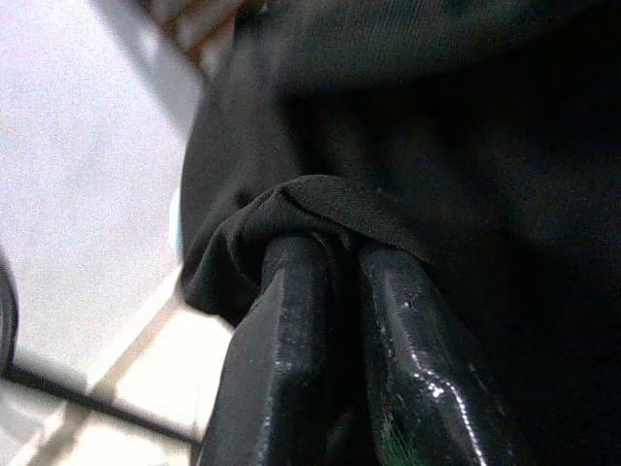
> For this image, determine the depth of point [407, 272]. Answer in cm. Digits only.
7.1
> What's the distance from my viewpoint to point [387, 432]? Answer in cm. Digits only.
6.1
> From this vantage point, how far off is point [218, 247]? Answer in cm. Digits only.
10.9
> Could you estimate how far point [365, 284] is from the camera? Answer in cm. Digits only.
7.6
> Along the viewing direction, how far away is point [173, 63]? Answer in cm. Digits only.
99.2
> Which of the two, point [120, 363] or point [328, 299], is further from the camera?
point [120, 363]
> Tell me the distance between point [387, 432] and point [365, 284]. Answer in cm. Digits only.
2.6
